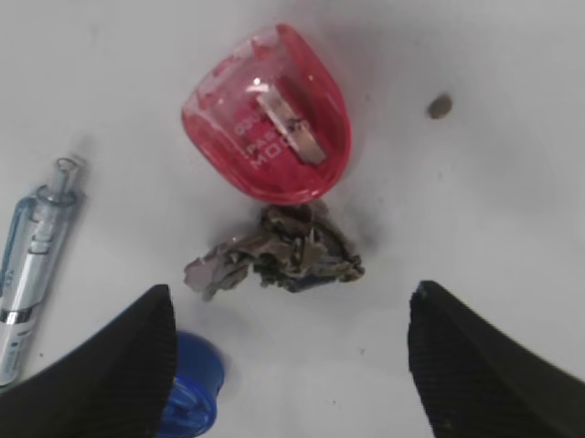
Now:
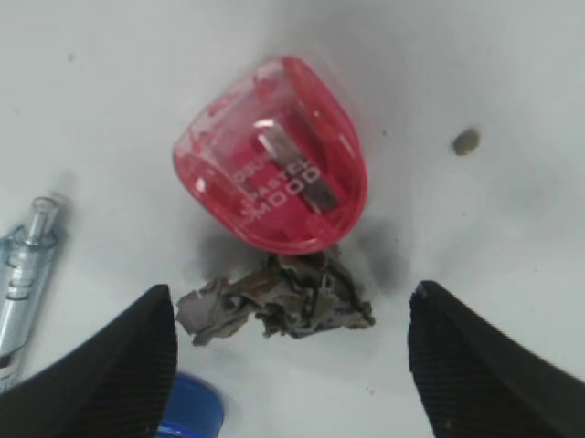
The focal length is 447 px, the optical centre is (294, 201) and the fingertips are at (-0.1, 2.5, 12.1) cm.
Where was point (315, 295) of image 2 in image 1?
[303, 243]
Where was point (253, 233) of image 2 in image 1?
[251, 183]
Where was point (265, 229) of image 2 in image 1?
[261, 180]
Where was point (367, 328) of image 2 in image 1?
[357, 280]
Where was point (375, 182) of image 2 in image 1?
[359, 143]
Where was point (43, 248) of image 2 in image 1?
[63, 205]
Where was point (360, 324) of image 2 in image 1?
[350, 273]
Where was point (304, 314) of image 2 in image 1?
[294, 261]
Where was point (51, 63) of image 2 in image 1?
[77, 33]
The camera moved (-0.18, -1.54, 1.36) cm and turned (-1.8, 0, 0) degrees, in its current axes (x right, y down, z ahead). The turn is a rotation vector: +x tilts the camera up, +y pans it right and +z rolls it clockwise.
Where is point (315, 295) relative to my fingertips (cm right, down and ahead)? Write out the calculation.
In image 1: (303, 243)
Lens distortion: small
With the camera's turn undone = (303, 243) rotated by (1.8, 0, 0) degrees = (303, 229)
Shift in y = 229 - 295 = -66 px
Pixels from centre = 229 - 201 = 28 px
Depth = (focal length * move down - pixels from centre * move ahead) / shift = (447 * (-1.54) - 28 * 1.36) / (-66) = (-688.38 - 38.08) / (-66) = -726.46 / (-66) = 11.0 cm
Right of the camera = (x - centre x) * depth / focal length = (315 - 294) * 11.0 / 447 = 0.5 cm
Down from the camera = (y - centre y) * depth / focal length = (295 - 201) * 11.0 / 447 = 2.3 cm
From the fingertips = (right, down, depth) - fingertips = (0.5, 2.3, 11.0) - (-0.1, 2.5, 12.1) = (0.6, -0.2, -1.1) cm
Is that point where the fingertips would close? yes
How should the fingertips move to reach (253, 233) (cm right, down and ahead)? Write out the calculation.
In image 1: (251, 183)
Lens distortion: small
With the camera's turn undone = (251, 183) rotated by (1.8, 0, 0) degrees = (251, 169)
Shift in y = 169 - 233 = -64 px
Pixels from centre = 169 - 201 = -32 px
Depth = (focal length * move down - pixels from centre * move ahead) / shift = (447 * (-1.54) - (-32) * 1.36) / (-64) = (-688.38 - (-43.52)) / (-64) = -644.86 / (-64) = 10.1 cm
Right of the camera = (x - centre x) * depth / focal length = (253 - 294) * 10.1 / 447 = -0.9 cm
Down from the camera = (y - centre y) * depth / focal length = (233 - 201) * 10.1 / 447 = 0.7 cm
From the fingertips = (right, down, depth) - fingertips = (-0.9, 0.7, 10.1) - (-0.1, 2.5, 12.1) = (-0.8, -1.8, -2.0) cm
Is that point where the fingertips would close? no
